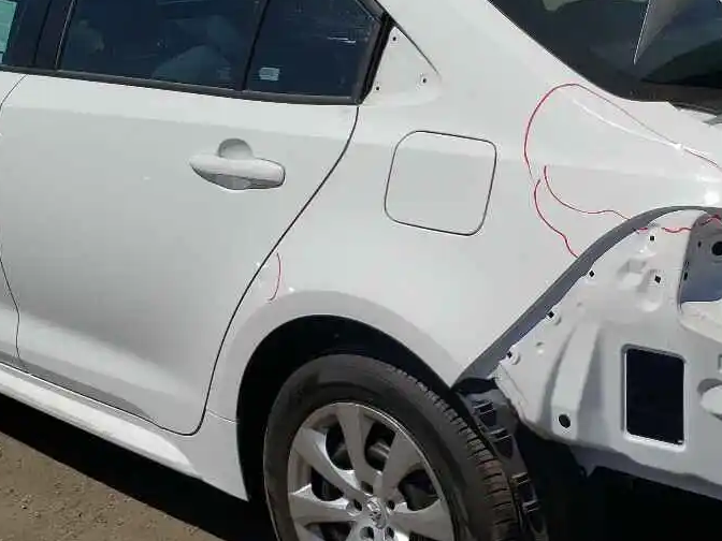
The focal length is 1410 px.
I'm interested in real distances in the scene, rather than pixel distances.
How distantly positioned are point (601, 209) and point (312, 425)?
924mm

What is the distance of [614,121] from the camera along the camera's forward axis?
2720 mm

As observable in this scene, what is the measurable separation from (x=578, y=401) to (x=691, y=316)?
0.30 metres

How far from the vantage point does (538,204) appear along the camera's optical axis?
9.00ft

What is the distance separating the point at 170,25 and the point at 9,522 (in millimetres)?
1459

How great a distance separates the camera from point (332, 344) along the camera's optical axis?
3199mm

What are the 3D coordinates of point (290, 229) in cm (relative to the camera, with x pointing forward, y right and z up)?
(316, -15, 9)

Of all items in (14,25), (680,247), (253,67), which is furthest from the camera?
(14,25)

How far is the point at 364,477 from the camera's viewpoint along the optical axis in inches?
124

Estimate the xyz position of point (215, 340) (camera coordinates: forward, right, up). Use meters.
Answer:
(3.39, -0.34, -0.17)

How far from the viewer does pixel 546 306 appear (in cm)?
274

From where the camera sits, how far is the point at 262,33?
3382 millimetres

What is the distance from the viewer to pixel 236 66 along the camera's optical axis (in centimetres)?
341

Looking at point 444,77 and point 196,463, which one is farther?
point 196,463

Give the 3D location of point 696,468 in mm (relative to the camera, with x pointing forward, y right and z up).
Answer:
(2643, 638, -378)

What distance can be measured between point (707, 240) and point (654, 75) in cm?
50

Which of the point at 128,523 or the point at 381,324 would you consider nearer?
the point at 381,324

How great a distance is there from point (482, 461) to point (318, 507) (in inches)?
21.1

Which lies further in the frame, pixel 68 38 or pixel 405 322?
pixel 68 38

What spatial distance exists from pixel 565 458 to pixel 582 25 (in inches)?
36.9

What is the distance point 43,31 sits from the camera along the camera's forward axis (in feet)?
12.8

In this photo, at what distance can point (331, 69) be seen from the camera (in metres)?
3.22

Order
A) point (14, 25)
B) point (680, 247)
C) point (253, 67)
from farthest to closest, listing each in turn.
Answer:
point (14, 25) → point (253, 67) → point (680, 247)
